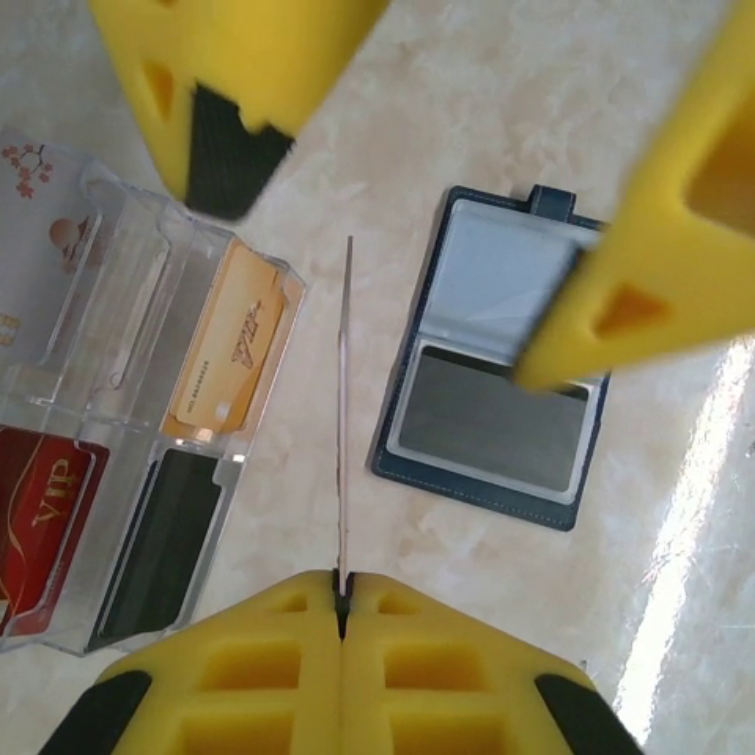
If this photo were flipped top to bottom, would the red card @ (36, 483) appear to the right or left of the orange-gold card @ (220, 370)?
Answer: left
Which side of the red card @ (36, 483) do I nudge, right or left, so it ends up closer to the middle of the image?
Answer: left
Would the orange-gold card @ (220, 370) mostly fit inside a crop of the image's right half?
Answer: no
